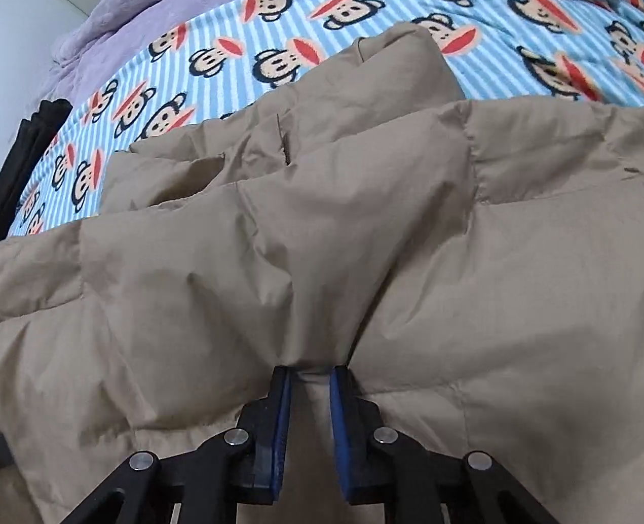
Any idea how far pixel (210, 267) is from pixel (432, 134)? Report lengths in metres. Leave out the unit. Answer: 0.100
Work out how far pixel (407, 43) is from the camera's viewpoint. Report lengths in metres. Leave out the unit. Answer: 0.136
What's the camera depth reading for pixel (432, 134)? Report lengths in metres. Leave out the unit. Answer: 0.111
please estimate depth for pixel (210, 267)
Report lengths in metres. Leave out the unit. Answer: 0.108
What's the z-distance of pixel (101, 421) from the camera? Report lengths in metres. Leave out the unit. Answer: 0.099
Camera distance of pixel (282, 377)? Report lengths in metres. Leave out the unit. Answer: 0.104
What distance separates pixel (187, 397) from the camera? Report lengths in metres. Leave out the unit. Answer: 0.101
